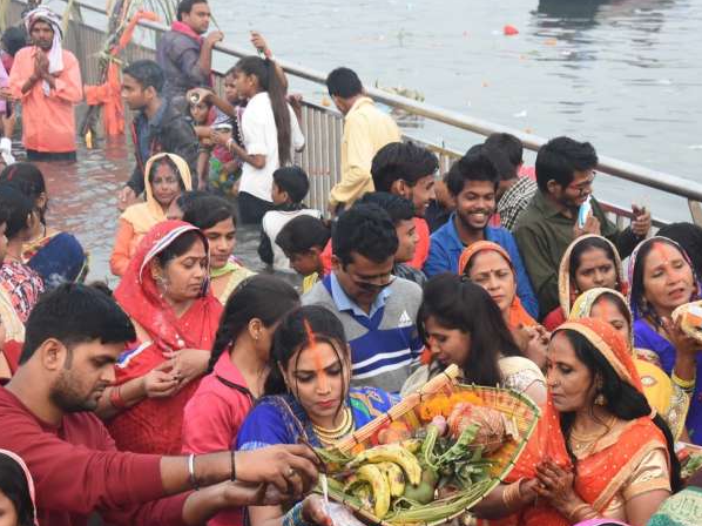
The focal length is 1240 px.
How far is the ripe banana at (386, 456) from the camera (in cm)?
344.5
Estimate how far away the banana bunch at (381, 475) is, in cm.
340.4
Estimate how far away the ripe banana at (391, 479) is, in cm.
341.2
